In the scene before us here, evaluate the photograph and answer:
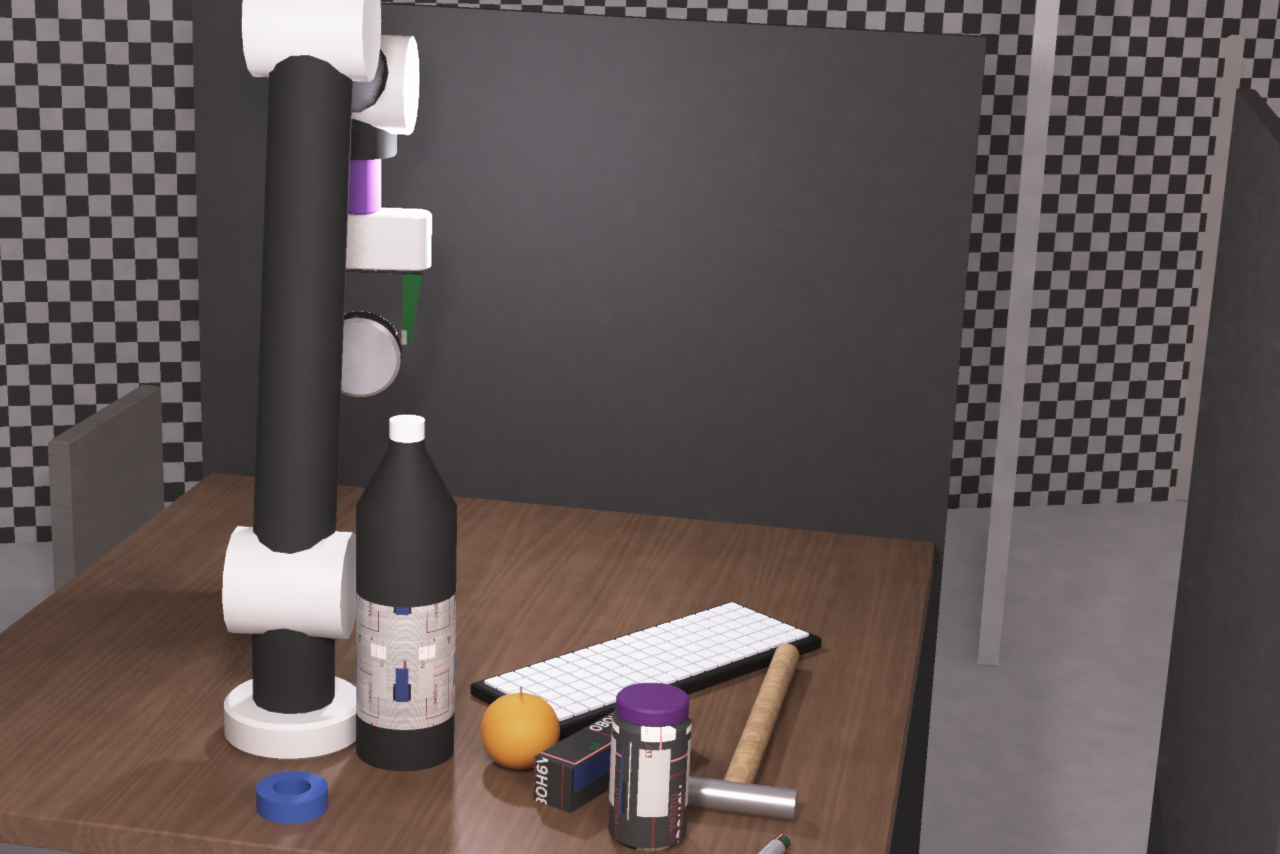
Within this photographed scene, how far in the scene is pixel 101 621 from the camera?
7.015 feet

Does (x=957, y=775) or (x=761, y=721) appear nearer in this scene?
(x=761, y=721)

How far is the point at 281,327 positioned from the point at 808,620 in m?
0.705

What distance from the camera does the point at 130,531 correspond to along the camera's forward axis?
3501mm

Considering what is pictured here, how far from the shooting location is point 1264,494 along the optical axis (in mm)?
1758

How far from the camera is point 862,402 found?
2445 mm

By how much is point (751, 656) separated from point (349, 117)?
0.673m

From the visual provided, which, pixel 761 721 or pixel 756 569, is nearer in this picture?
pixel 761 721

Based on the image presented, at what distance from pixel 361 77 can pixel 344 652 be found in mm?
600

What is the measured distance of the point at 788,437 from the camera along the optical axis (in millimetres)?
2473

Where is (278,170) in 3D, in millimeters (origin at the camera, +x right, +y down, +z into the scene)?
(-315, -223, 1803)

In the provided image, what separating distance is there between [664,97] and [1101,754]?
149.9 cm

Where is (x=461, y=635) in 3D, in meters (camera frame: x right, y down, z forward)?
(-0.184, 0.215, 2.138)

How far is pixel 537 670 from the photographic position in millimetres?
2017

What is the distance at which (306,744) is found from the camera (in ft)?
6.026

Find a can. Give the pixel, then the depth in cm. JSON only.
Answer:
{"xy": [369, 354], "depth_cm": 212.4}

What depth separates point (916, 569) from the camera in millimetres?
2381

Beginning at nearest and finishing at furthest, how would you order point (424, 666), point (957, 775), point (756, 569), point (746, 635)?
point (424, 666) → point (746, 635) → point (756, 569) → point (957, 775)
